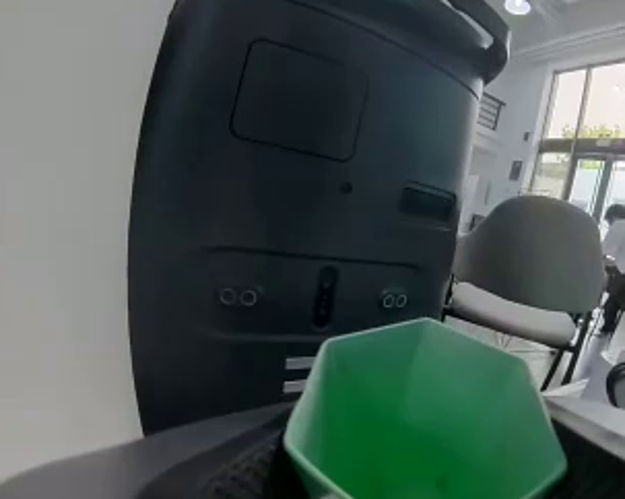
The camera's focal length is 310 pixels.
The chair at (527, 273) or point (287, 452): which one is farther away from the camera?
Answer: chair at (527, 273)
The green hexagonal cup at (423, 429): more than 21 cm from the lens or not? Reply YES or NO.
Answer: NO
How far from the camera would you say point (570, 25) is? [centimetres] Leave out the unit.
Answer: 345.7
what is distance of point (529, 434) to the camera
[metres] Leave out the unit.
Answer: 0.075
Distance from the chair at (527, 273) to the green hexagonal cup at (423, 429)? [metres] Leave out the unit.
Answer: 0.680
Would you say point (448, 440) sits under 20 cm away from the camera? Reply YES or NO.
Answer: YES
